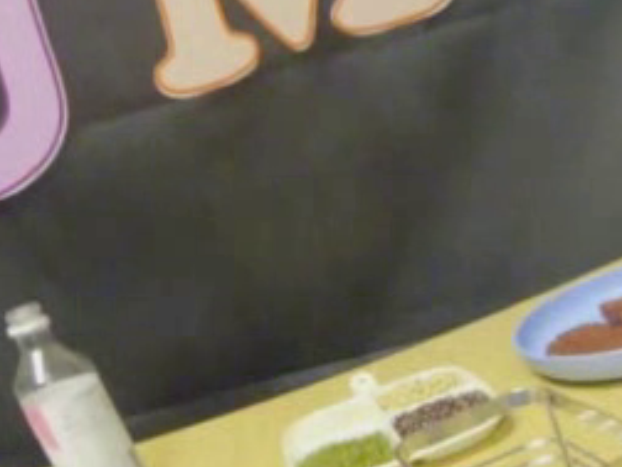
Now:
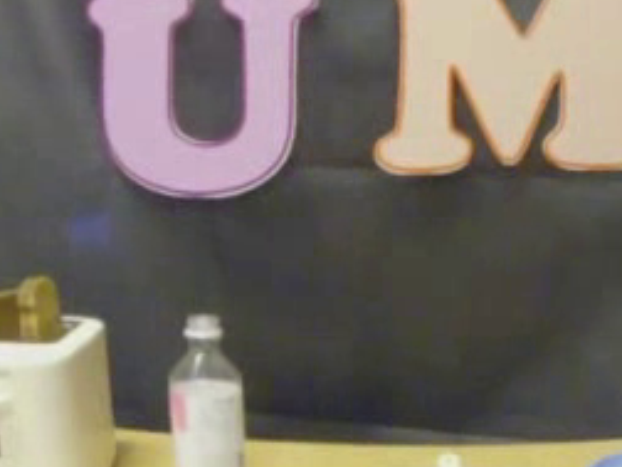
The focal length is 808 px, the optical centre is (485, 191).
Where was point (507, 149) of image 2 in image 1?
[295, 34]
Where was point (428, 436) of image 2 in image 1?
[330, 366]
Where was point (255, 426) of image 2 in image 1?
[141, 420]
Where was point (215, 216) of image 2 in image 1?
[18, 215]
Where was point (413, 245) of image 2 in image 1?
[234, 169]
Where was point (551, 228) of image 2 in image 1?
[371, 103]
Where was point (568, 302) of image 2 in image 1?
[420, 179]
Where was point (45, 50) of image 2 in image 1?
out of view
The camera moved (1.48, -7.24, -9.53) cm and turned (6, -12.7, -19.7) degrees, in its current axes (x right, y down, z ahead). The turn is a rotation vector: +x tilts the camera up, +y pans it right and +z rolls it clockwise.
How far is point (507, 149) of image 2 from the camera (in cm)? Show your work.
In image 1: (295, 34)
Lens distortion: too large to triangulate
Estimated depth ≈ 101.3 cm
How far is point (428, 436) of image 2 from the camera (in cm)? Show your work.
In image 1: (330, 366)
Lens distortion: too large to triangulate
Estimated depth ≈ 102.3 cm
